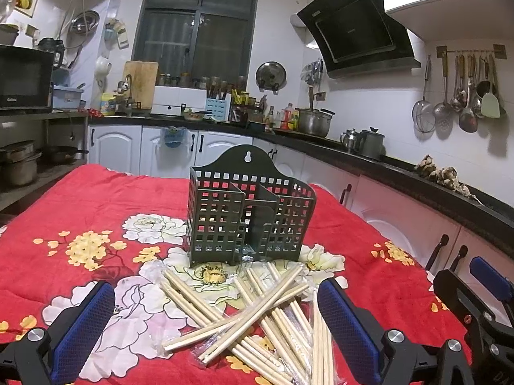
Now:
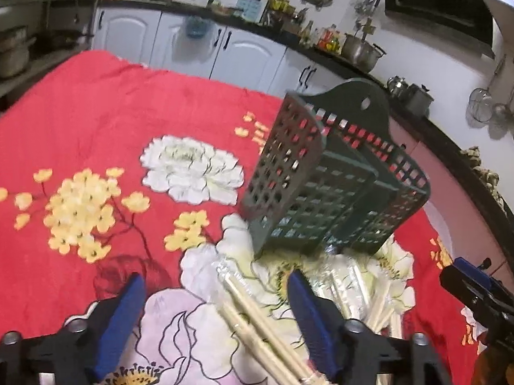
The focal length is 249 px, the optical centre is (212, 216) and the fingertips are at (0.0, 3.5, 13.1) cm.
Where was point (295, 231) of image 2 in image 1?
[212, 247]
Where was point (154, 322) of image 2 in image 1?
[121, 288]
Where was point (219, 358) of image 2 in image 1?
[156, 304]
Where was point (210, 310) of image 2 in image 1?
[154, 286]
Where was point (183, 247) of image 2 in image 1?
[142, 261]
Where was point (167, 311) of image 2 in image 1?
[129, 284]
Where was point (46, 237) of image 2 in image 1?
[67, 259]
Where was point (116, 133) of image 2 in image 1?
[108, 214]
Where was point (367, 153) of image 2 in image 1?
[261, 190]
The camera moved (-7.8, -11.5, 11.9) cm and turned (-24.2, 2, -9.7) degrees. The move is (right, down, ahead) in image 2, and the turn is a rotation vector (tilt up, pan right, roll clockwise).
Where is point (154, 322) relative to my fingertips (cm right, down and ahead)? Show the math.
Match in image 1: (121, 288)
Lens distortion: noticeable, but triangulation still works here
Without the rotation = (121, 288) rotated by (24.2, -2, 9.7) degrees = (111, 164)
Disparity in y = 164 - 322 = -158 px
Pixels from centre = 164 - 216 = -52 px
Depth = (focal length * move down - pixels from centre * move ahead) / disparity = (249 * (-11.5) - (-52) * 11.9) / (-158) = (-2863.5 - (-618.8)) / (-158) = -2244.7 / (-158) = 14.2 cm
Right of the camera ~ -3.6 cm
Down from the camera ~ 6.6 cm
Offset = (right, down, depth) - fingertips = (-3.6, 6.6, 14.2) - (0.0, 3.5, 13.1) = (-3.6, 3.1, 1.1) cm
Between the fingers? no
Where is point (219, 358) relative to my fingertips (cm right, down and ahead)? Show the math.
Match in image 1: (156, 304)
Lens distortion: noticeable, but triangulation still works here
Without the rotation = (156, 304) rotated by (24.2, -2, 9.7) degrees = (145, 185)
Disparity in y = 185 - 358 = -173 px
Pixels from centre = 185 - 216 = -31 px
Depth = (focal length * move down - pixels from centre * move ahead) / disparity = (249 * (-11.5) - (-31) * 11.9) / (-173) = (-2863.5 - (-368.9)) / (-173) = -2494.6 / (-173) = 14.4 cm
Right of the camera ~ 0.4 cm
Down from the camera ~ 9.3 cm
Offset = (right, down, depth) - fingertips = (0.4, 9.3, 14.4) - (0.0, 3.5, 13.1) = (0.4, 5.8, 1.3) cm
Between the fingers? no
